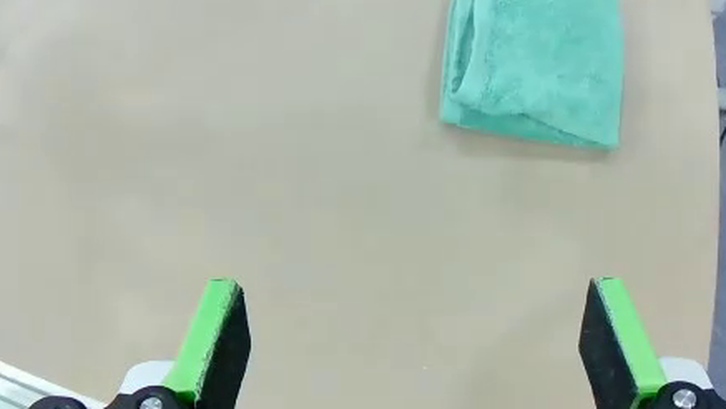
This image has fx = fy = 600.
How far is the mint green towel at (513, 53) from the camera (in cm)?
60.3
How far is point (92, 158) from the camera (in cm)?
58.5
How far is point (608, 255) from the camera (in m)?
0.537
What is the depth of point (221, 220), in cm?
56.0
